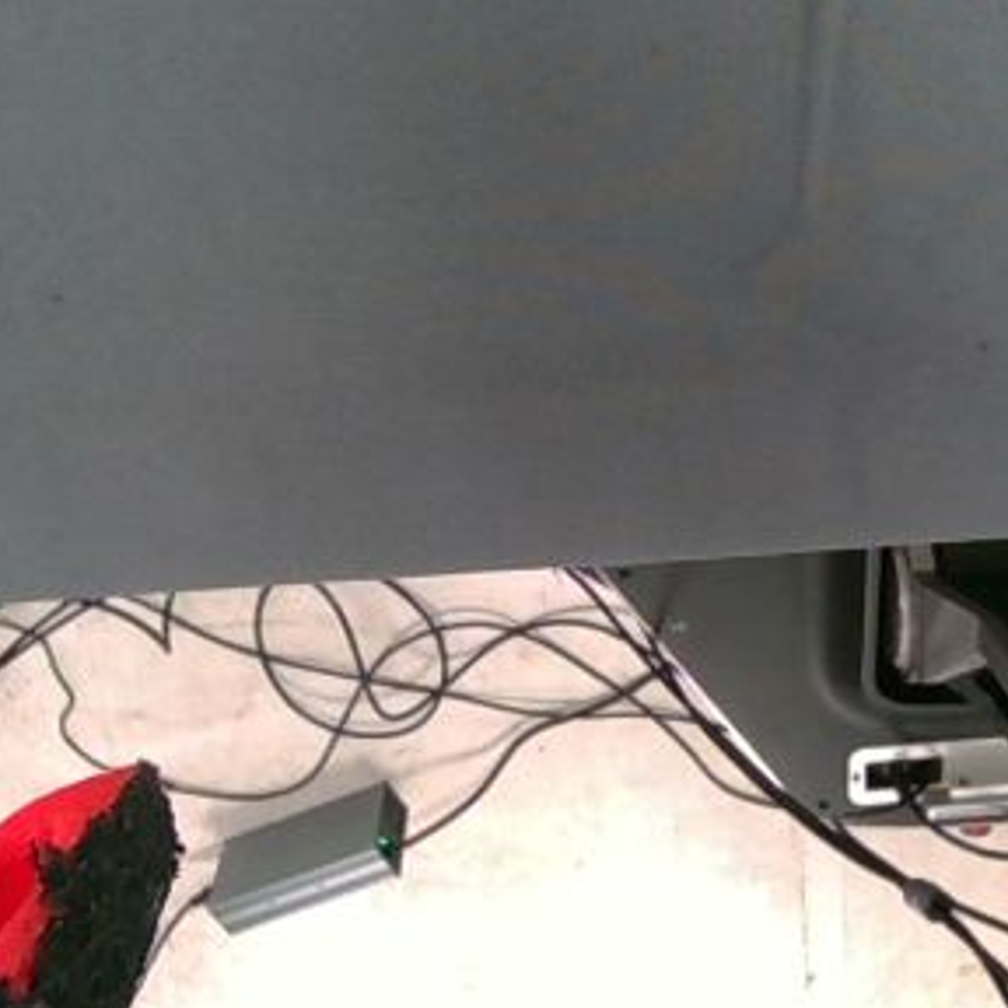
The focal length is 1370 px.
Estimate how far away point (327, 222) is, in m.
0.221
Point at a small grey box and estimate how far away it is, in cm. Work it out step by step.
Position in the image: (334, 848)
Edge pixels: (211, 892), (405, 823)
Apparent size = sqrt((405 - 211)^2 + (892 - 823)^2) = 206 px
Actual size: about 22.0 cm
Distance = focal length * actual size / apparent size = 1370 * 22.0 / 206 = 146.3 cm
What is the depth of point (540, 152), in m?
0.216
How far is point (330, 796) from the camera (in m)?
1.447
